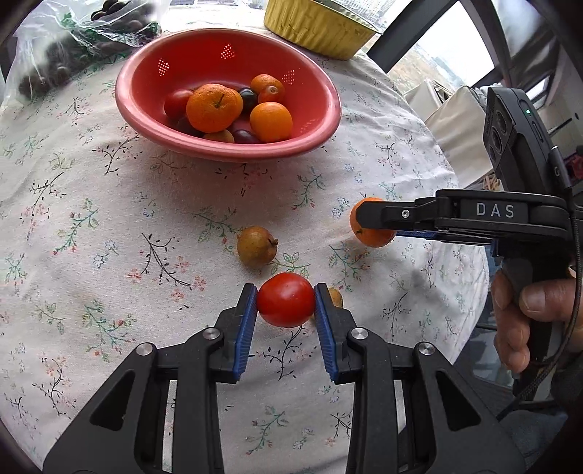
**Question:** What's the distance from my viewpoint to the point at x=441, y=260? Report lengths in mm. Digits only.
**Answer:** 252

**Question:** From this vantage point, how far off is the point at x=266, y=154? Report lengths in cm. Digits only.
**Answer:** 12.6

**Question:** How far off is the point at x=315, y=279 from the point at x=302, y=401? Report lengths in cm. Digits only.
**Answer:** 10.3

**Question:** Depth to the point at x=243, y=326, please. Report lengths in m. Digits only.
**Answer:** 0.085

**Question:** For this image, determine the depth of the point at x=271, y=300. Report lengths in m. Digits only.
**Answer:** 0.110

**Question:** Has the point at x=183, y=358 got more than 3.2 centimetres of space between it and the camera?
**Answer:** yes

